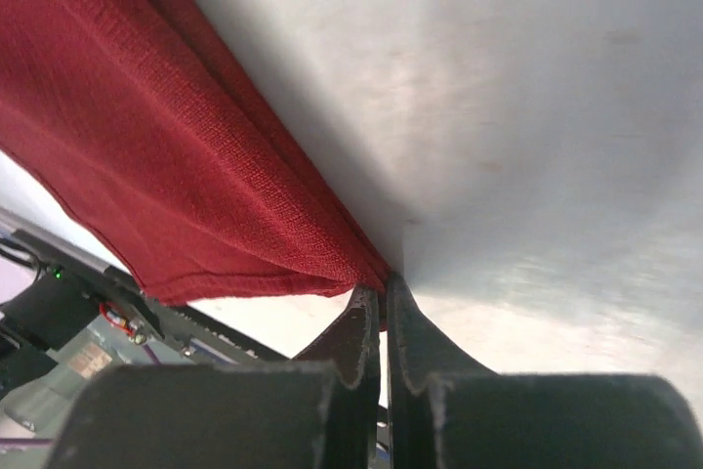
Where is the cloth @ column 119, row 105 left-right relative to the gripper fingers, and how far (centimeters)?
9.3 cm to the left, approximately.
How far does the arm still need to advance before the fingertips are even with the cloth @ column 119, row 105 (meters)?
About 0.047 m.
